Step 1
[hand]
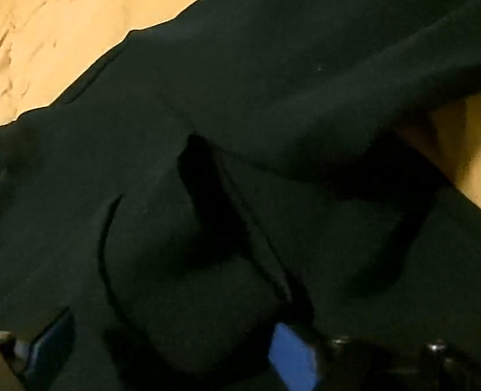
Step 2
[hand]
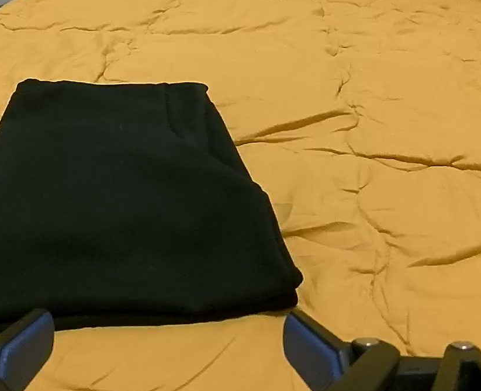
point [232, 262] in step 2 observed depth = 13 inches
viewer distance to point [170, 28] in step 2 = 30 inches
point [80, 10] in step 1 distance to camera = 20 inches
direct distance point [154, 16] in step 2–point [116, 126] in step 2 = 19 inches
